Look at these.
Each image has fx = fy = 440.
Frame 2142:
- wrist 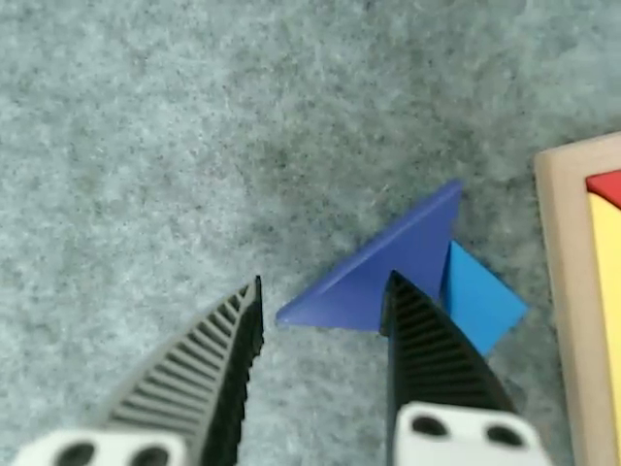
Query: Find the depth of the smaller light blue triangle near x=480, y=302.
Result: approx. 12.6 cm
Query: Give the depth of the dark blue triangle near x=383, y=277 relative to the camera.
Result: approx. 12.3 cm
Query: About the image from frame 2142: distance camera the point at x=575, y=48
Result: approx. 12.1 cm
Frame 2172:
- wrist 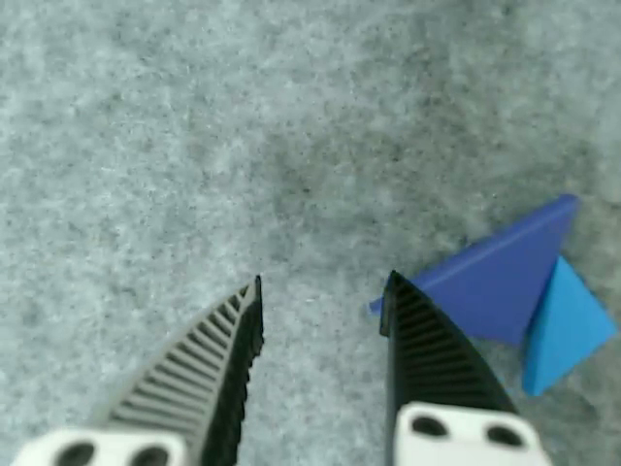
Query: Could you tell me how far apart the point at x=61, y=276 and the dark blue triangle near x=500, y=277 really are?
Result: approx. 12.4 cm
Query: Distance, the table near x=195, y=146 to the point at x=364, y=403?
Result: approx. 9.3 cm
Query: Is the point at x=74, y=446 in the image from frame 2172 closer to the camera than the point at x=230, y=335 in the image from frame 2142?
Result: yes
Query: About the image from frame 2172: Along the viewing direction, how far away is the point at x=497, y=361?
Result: approx. 13.9 cm
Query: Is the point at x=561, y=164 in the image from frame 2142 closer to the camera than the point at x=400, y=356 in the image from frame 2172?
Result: no
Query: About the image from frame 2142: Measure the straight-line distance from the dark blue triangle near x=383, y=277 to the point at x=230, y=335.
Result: approx. 4.7 cm
